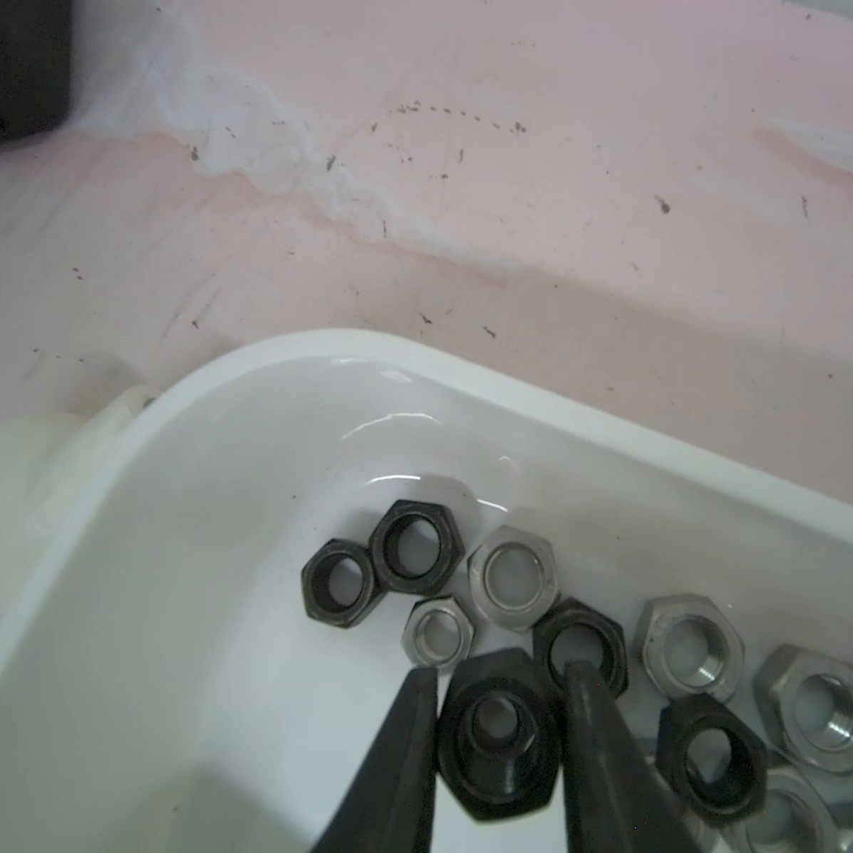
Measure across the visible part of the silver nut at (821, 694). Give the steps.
Actual size ≈ 2.4 cm
Endpoints: (796, 757), (836, 660)
Size in pixels = sqrt((836 - 796)^2 + (757 - 660)^2) = 105 px
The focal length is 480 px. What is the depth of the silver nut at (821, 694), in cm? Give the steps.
Distance from the camera = focal length * actual size / size in pixels = 480 * 2.4 / 105 = 11.0 cm
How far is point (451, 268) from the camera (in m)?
0.171
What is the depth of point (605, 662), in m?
0.124
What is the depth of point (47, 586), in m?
0.094
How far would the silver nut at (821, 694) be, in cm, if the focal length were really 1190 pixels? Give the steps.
Distance from the camera = focal length * actual size / size in pixels = 1190 * 2.4 / 105 = 27.2 cm
